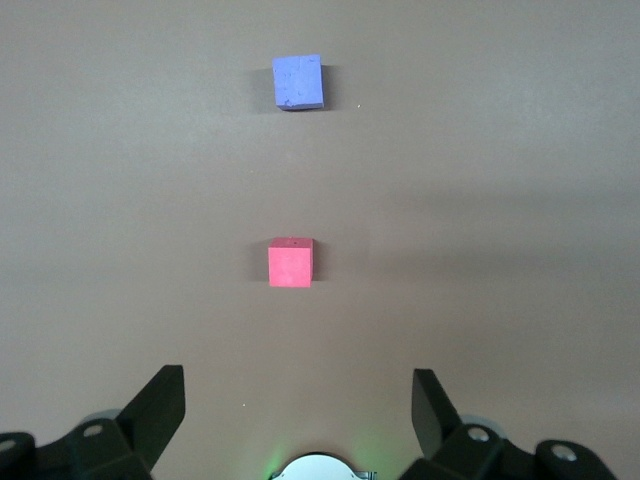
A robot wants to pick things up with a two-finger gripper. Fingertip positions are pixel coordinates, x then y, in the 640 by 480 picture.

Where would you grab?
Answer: [[269, 86], [329, 82]]

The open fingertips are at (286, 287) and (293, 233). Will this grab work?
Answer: Yes

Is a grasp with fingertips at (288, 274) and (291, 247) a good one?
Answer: No

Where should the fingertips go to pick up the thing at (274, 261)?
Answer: [[264, 260], [318, 261]]

